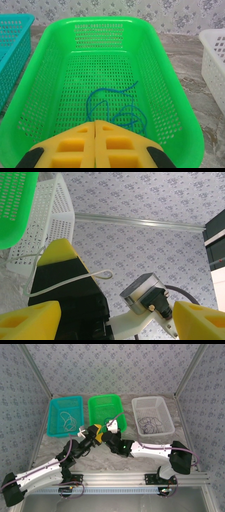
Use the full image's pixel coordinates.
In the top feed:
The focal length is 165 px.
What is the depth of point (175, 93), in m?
0.250
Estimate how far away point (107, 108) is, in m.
0.338
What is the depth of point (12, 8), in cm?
62.5
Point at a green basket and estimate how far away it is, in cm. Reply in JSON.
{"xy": [100, 20], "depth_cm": 43.5}
